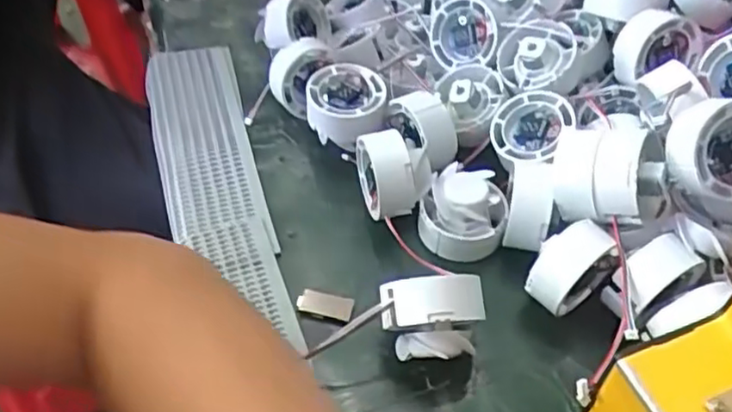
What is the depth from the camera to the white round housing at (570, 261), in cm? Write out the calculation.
Edge pixels: (603, 229), (536, 300)
Physical size parallel to the image plane ≈ 5.5 cm
Size in pixels = √((603 - 536)² + (300 - 229)²) = 98 px
Focal length ≈ 660 px
Distance = focal length · physical size / size in pixels = 660 · 5.5 / 98 = 37.0 cm
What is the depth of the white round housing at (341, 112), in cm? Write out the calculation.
Edge pixels: (349, 63), (349, 152)
Physical size parallel to the image plane ≈ 6.1 cm
Size in pixels = 152 - 63 = 89 px
Distance = focal length · physical size / size in pixels = 660 · 6.1 / 89 = 45.2 cm
